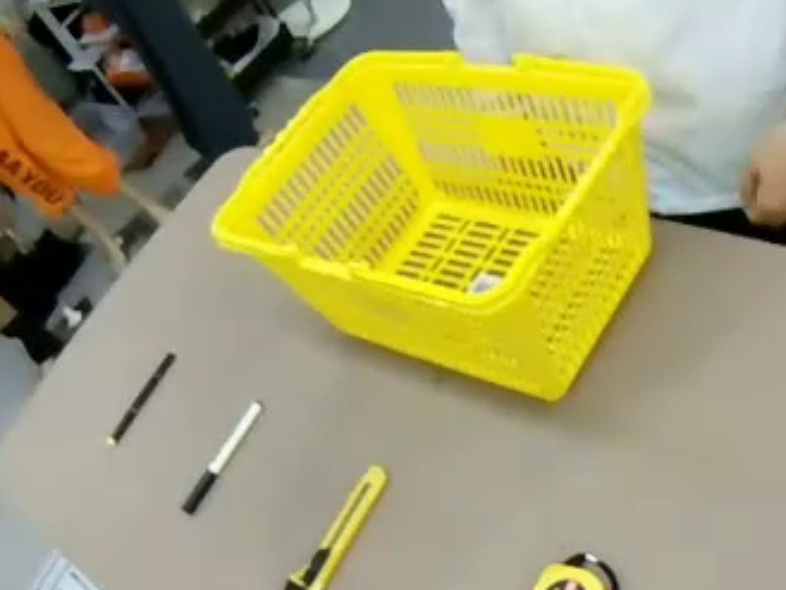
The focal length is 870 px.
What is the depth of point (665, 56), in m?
0.745
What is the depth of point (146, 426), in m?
0.935
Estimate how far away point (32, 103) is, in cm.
226.6
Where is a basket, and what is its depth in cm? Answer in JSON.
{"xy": [450, 204], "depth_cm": 93.1}
